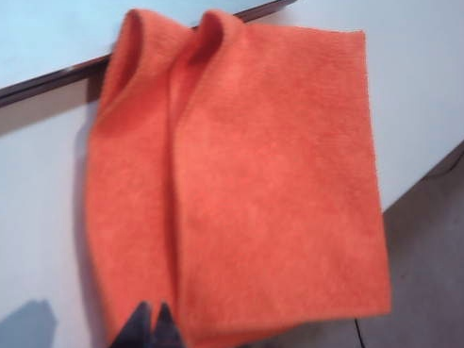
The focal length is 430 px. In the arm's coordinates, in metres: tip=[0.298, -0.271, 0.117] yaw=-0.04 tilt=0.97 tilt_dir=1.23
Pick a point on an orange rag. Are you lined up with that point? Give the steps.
Orange rag: at (235, 213)
Going straight down, the gripper lands at: (79, 321)
Offset right in the picture ≈ 0.059 m
Offset up in the picture ≈ 0.046 m
Picture right, in the arm's axes = (cos(yaw), sin(yaw)) = (cos(-0.04), sin(-0.04)) = (0.999, -0.040)
Picture up, in the arm's axes = (-sin(yaw), cos(yaw)) = (0.040, 0.999)
Move = offset right × picture right + offset up × picture up = 0.059 × (0.999, -0.040) + 0.046 × (0.040, 0.999) = (0.061, 0.044) m
New position = tip + move = (0.298, -0.271) + (0.061, 0.044) = (0.359, -0.227) m
Distance to move = √(0.061² + 0.044²) = 0.075 m
Lined up (within 0.02 m)? 0.075 ≥ 0.02, so no
